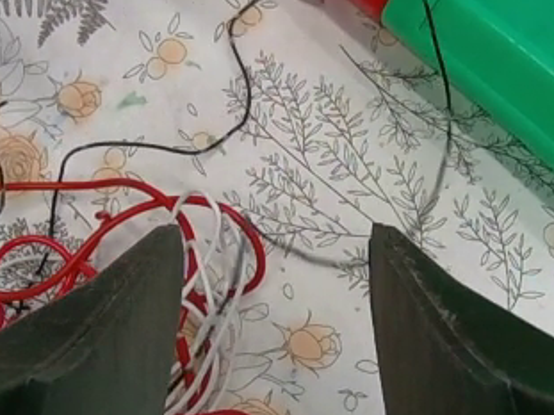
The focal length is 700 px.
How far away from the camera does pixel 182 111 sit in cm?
28.7

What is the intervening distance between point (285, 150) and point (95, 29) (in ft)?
0.332

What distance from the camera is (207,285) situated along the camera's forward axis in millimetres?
261

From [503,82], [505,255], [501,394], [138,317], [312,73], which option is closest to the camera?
[501,394]

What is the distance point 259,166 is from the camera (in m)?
0.278

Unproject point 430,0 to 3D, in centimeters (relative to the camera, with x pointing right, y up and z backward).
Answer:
(5.3, 7.1, -23.6)

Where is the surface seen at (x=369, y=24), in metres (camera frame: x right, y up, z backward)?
(0.038, 0.076, -0.284)

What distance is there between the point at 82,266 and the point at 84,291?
162 millimetres

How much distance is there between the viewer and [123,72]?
0.293 metres

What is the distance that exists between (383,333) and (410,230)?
0.141 metres

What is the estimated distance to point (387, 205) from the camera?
268 mm

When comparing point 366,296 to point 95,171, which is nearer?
point 366,296

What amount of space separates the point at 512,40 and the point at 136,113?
15.0 cm

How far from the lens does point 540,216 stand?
261 millimetres

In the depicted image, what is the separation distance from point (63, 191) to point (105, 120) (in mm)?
34

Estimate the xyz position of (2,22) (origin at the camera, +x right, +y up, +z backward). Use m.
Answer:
(-0.122, 0.083, -0.306)

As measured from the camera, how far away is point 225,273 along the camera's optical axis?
0.271m

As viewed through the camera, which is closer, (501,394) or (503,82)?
(501,394)

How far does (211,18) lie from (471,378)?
0.809 ft

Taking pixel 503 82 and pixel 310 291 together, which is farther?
pixel 310 291

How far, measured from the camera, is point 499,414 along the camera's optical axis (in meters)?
0.062

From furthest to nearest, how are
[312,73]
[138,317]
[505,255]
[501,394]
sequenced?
[312,73] → [505,255] → [138,317] → [501,394]

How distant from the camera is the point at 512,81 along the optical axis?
0.233 metres
